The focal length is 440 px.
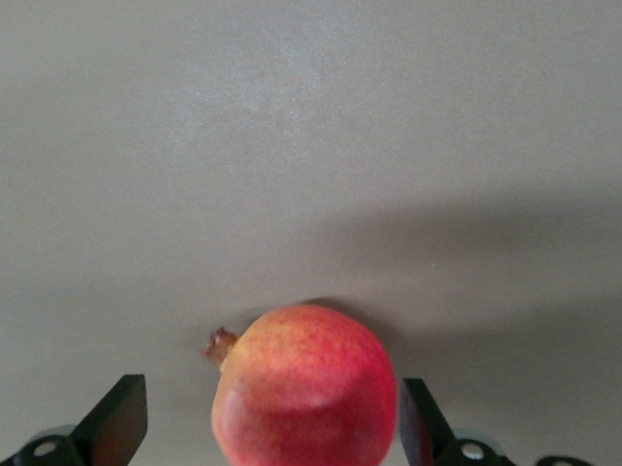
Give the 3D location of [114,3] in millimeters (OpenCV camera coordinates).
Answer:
(-99, -116, 215)

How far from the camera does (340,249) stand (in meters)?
0.214

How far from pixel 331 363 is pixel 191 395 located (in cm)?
11.2

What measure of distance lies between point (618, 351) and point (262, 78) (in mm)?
208

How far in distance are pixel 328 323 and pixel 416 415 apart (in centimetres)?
6.3

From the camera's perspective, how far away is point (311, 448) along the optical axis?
0.160 m

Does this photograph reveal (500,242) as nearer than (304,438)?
No

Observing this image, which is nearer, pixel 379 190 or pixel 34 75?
pixel 379 190

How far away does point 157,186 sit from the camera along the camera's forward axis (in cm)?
22.6

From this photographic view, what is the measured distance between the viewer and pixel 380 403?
0.171 meters

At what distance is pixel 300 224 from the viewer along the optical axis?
0.216 metres

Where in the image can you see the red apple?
(304, 409)

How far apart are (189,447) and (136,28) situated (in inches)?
9.01

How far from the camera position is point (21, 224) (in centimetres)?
24.4

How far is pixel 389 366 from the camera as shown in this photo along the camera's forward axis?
184mm

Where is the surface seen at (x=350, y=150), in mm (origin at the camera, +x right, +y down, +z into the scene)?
(19, -39, 206)

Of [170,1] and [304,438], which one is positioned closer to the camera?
[304,438]

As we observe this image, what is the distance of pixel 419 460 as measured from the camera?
12.2cm
